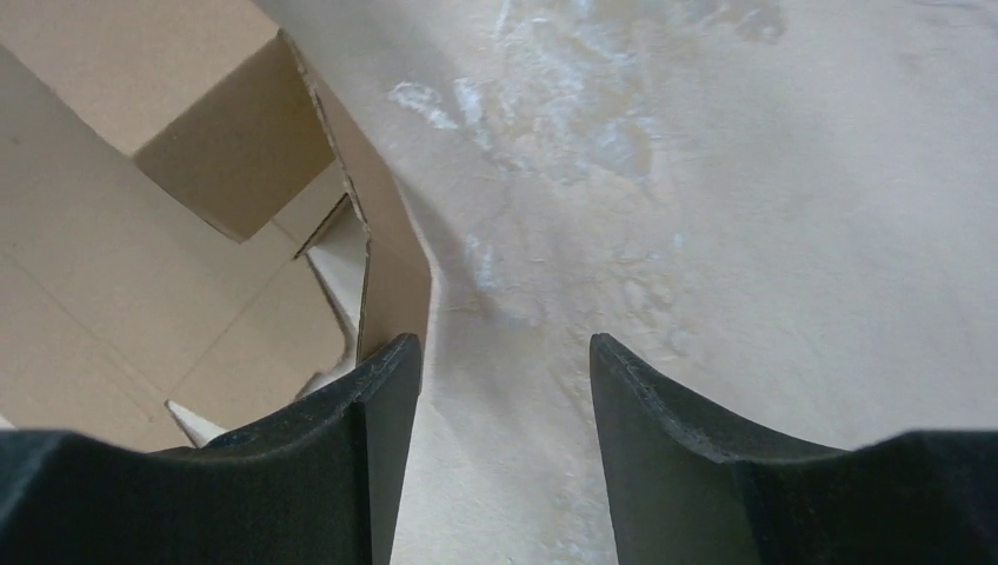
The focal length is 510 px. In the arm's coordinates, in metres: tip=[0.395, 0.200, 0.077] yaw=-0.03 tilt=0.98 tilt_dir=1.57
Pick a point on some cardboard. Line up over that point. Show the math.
Cardboard: at (171, 71)
Going straight down, the gripper lands at: (510, 339)
Error right in the image ~ -0.079 m
Error up in the image ~ 0.066 m
Image right, in the arm's axes = (cos(yaw), sin(yaw)) = (cos(-0.03), sin(-0.03)) = (1.000, -0.030)
Image up, in the arm's axes = (-sin(yaw), cos(yaw)) = (0.030, 1.000)
Move = error right * image right + error up * image up = -0.079 * (1.000, -0.030) + 0.066 * (0.030, 1.000) = (-0.077, 0.068) m
Target = tip + move = (0.395, 0.200) + (-0.077, 0.068) = (0.318, 0.268) m
Distance to move = sqrt((-0.077)**2 + 0.068**2) = 0.103 m
Lined up before the move (within 0.02 m)? 0.103 >= 0.02, so no
